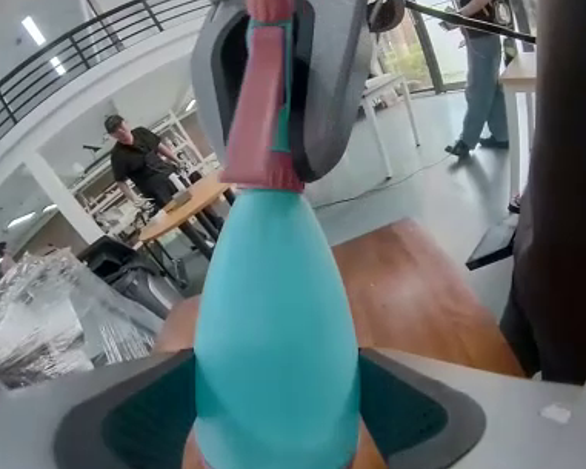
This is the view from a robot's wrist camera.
Tell me the distance from the camera to the teal spray bottle at x=266, y=345. (in mm) Digits only.
66

How far does the camera sit from the spot at x=77, y=186? (in mm) Digits only.
2717

Of the two, the spot at x=234, y=31 and the spot at x=312, y=283, which one is farther back?
spot at x=234, y=31

Tell me the distance from the viewpoint to the spot at x=428, y=153. (in mm) Digits only.
2078

